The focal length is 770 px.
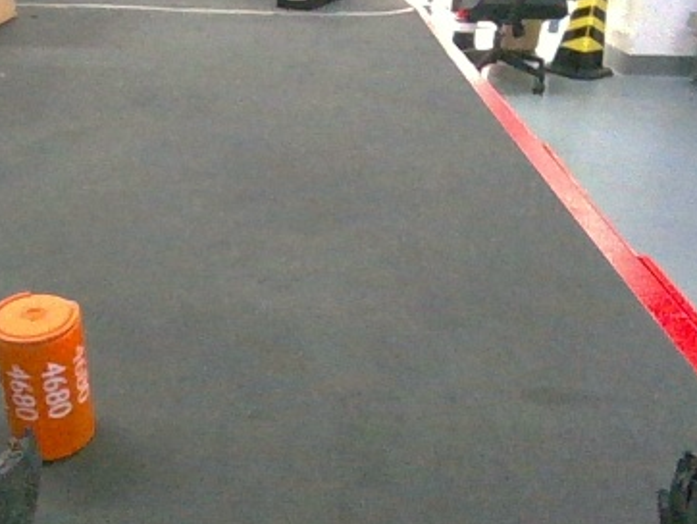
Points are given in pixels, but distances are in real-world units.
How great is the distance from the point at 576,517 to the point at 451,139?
0.572 meters

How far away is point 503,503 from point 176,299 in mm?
265

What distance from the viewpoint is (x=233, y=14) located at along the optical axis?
144.6cm

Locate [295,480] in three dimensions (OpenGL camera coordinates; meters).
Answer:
(-0.027, -0.113, -0.392)

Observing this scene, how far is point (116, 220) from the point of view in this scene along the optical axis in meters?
0.651

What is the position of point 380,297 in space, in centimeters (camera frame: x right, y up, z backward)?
(2.2, -2.7, -56.9)

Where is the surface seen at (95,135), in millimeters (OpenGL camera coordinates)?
(-281, 140, -838)

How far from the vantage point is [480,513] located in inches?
15.29

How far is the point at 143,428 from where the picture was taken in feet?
1.357

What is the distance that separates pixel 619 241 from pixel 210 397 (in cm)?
40.1

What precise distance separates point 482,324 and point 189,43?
2.845ft

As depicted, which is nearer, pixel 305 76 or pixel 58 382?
pixel 58 382

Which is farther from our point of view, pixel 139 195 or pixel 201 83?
pixel 201 83

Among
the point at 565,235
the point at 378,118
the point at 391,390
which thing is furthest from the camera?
the point at 378,118

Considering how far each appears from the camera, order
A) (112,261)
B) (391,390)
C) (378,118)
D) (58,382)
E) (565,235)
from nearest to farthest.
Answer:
(58,382) → (391,390) → (112,261) → (565,235) → (378,118)

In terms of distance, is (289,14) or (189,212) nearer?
(189,212)

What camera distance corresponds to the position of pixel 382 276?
598 millimetres

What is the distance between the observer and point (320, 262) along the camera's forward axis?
0.609 m

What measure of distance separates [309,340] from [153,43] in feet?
2.856

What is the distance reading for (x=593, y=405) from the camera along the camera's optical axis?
1.558ft

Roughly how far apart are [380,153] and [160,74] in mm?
392

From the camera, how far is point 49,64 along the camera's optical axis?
3.517 feet

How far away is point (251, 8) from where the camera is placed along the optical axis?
59.47 inches
